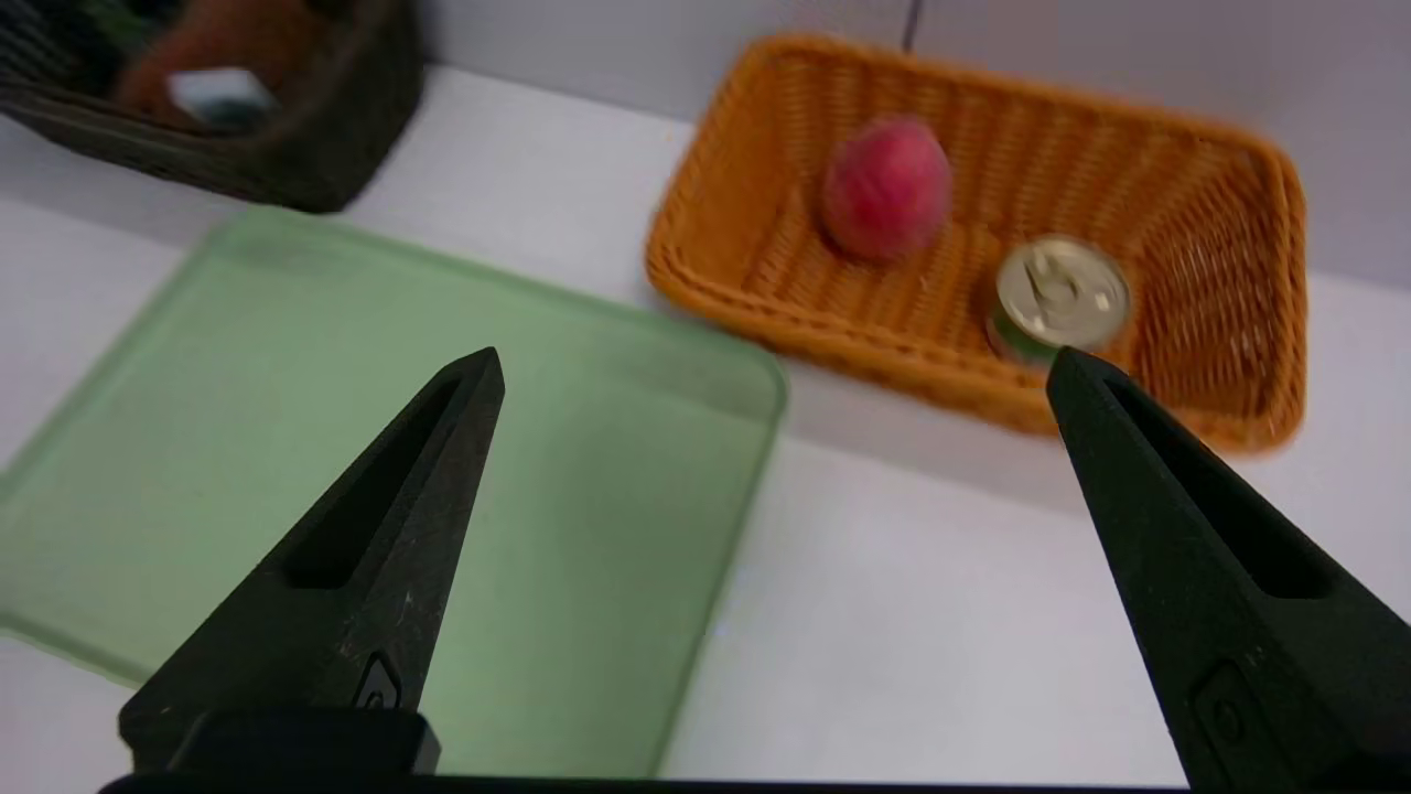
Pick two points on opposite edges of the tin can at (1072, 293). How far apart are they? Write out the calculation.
Physical span ~ 7.0 cm
Endpoints: (989, 317), (1124, 279)
Span in the image = sqrt((1124 - 989)**2 + (317 - 279)**2) = 140 px
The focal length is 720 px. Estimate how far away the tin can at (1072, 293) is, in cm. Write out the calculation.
Depth = focal length * physical span / span in the image = 720 * 7.0 / 140 = 36.0 cm
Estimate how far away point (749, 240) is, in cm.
42.3
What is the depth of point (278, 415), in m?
0.40
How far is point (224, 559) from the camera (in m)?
0.36
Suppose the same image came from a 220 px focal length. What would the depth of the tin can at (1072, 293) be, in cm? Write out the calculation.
Depth = focal length * physical span / span in the image = 220 * 7.0 / 140 = 11.0 cm
